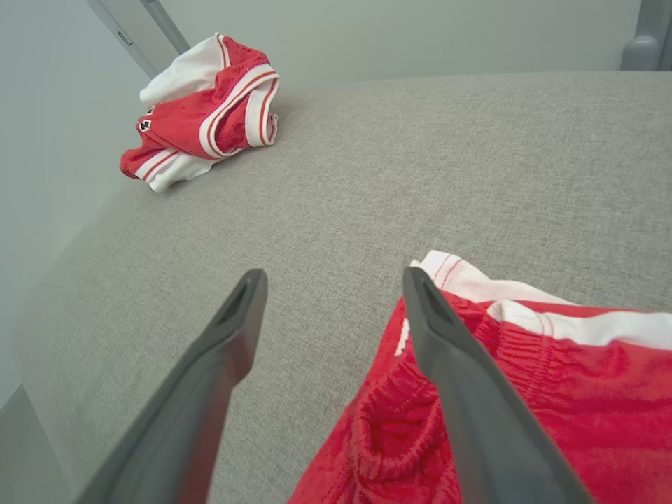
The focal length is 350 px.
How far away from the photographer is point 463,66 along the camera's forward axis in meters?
0.55

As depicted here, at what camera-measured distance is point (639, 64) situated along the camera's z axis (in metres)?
0.43

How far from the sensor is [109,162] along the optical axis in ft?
2.36

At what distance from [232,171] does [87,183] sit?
548 mm

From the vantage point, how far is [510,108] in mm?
250

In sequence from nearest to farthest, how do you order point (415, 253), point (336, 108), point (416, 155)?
point (415, 253) < point (416, 155) < point (336, 108)

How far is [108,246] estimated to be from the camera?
37.0 cm

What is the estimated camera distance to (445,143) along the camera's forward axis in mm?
256

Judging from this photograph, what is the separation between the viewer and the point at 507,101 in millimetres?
256

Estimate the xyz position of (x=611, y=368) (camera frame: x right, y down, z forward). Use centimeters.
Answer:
(9.5, 4.0, 12.0)

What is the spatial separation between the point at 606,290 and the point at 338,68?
0.64 m

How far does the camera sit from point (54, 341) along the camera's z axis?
31.8 cm

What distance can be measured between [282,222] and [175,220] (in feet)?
0.44

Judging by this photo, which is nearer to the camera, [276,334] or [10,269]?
[276,334]

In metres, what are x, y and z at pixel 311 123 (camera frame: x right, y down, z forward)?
(-0.025, -0.129, 0.344)

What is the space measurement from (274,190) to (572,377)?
24.5cm

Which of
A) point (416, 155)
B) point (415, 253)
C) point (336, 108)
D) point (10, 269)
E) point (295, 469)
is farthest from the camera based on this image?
point (10, 269)

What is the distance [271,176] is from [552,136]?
217 mm

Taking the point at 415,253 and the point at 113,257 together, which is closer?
the point at 415,253

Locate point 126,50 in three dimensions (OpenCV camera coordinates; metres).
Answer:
(-0.453, -0.438, 0.709)

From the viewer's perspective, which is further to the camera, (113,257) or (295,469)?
(113,257)

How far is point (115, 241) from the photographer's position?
0.37m

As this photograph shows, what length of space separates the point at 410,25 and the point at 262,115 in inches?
13.89
